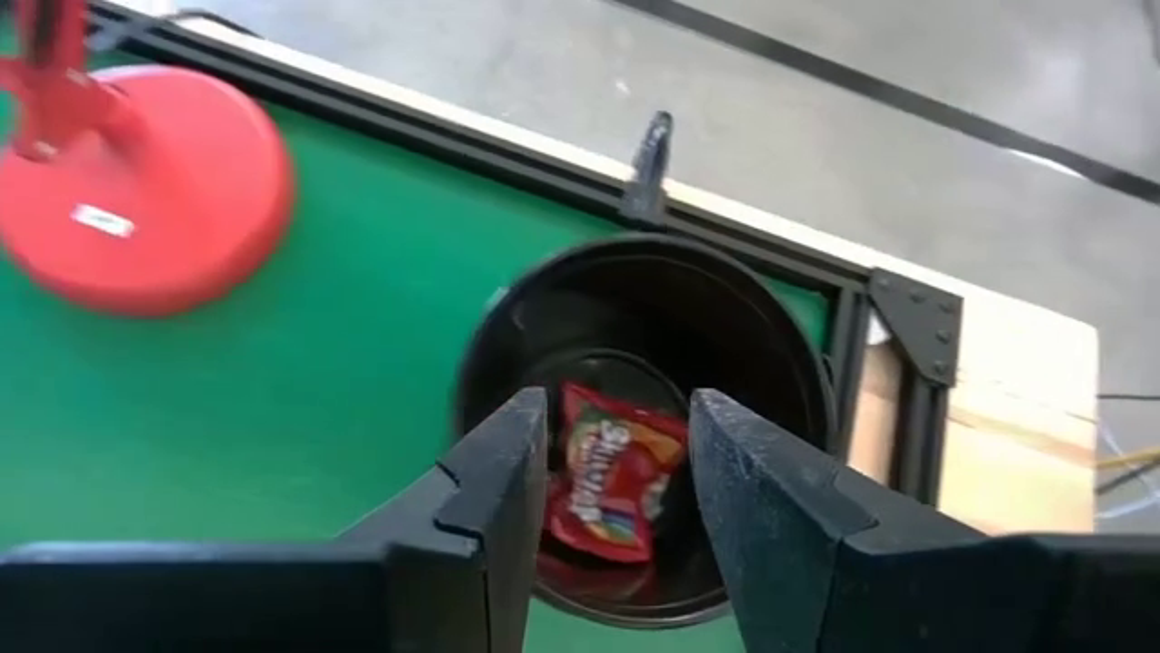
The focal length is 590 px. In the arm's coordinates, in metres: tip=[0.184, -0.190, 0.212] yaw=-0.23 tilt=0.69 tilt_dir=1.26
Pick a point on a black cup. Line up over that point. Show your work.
Black cup: pixel (635, 309)
Spot straight below the gripper: (574, 485)
Gap right in the picture ≈ 0.029 m
Gap up in the picture ≈ 0.085 m
Picture right, in the arm's axes = (cos(yaw), sin(yaw)) = (cos(-0.23), sin(-0.23)) = (0.974, -0.228)
Picture up, in the arm's axes = (-sin(yaw), cos(yaw)) = (0.228, 0.974)
Move = gap right × picture right + gap up × picture up = 0.029 × (0.974, -0.228) + 0.085 × (0.228, 0.974) = (0.048, 0.076) m
Goal = tip + move = (0.184, -0.190) + (0.048, 0.076) = (0.232, -0.114) m
Distance to move = √(0.048² + 0.076²) = 0.090 m
Lined up to begin with (within 0.02 m)? 0.090 ≥ 0.02, so no
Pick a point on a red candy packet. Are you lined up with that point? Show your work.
Red candy packet: pixel (608, 481)
Spot straight below the gripper: (574, 485)
Gap right in the picture ≈ 0.017 m
Gap up in the picture ≈ 0.002 m
Picture right, in the arm's axes = (cos(yaw), sin(yaw)) = (cos(-0.23), sin(-0.23)) = (0.974, -0.228)
Picture up, in the arm's axes = (-sin(yaw), cos(yaw)) = (0.228, 0.974)
Move = gap right × picture right + gap up × picture up = 0.017 × (0.974, -0.228) + 0.002 × (0.228, 0.974) = (0.017, -0.002) m
Goal = tip + move = (0.184, -0.190) + (0.017, -0.002) = (0.201, -0.192) m
Distance to move = √(0.017² + (-0.002)²) = 0.017 m
Lined up (within 0.02 m)? 0.017 < 0.02, so yes
